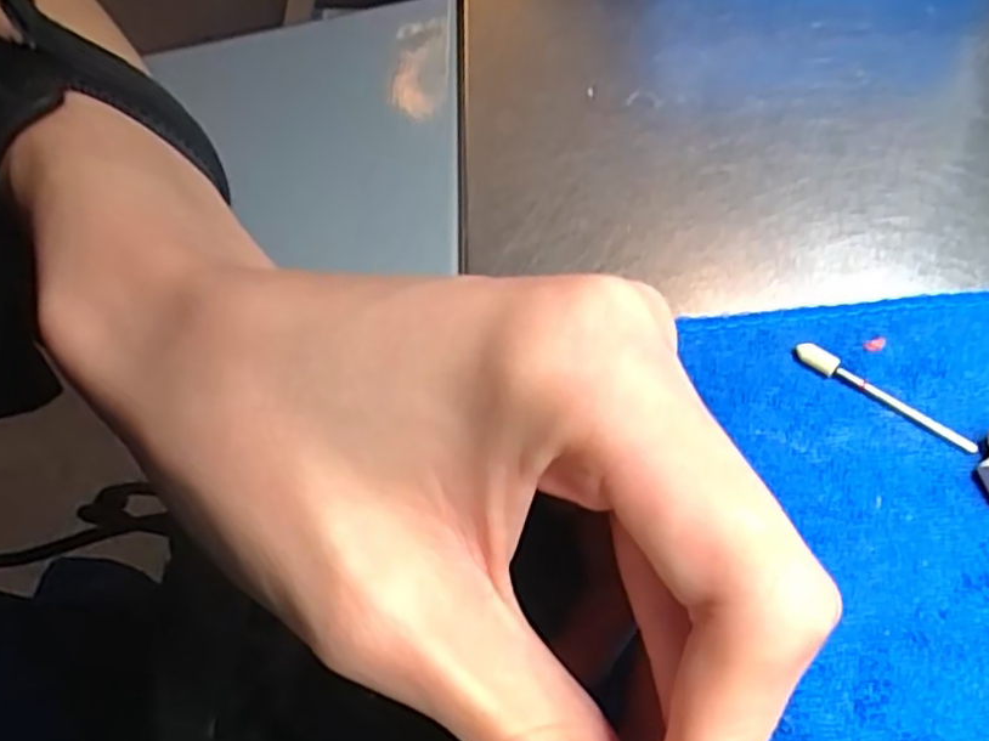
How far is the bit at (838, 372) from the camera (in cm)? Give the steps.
Edges: (795, 346), (979, 454)
Physical size ≈ 5.2 cm
Apparent size = √((979 - 795)² + (454 - 346)²) = 213 px
Focal length ≈ 790 px
Distance = focal length · physical size / apparent size = 790 · 5.2 / 213 = 19.3 cm
